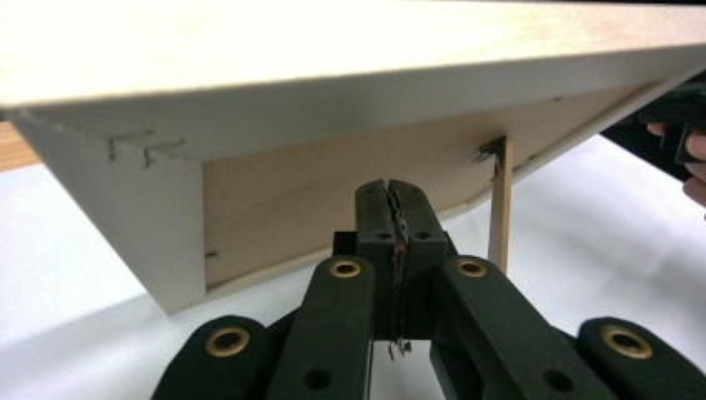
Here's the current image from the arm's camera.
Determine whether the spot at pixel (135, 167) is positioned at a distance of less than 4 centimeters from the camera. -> nope
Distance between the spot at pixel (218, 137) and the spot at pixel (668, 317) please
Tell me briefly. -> I get 35.9 centimeters.
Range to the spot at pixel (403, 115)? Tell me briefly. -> Looks like 8.8 centimeters.
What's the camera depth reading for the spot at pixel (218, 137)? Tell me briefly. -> Estimated at 6.7 centimeters.
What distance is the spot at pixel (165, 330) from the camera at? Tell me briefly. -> Depth: 20.5 centimeters.
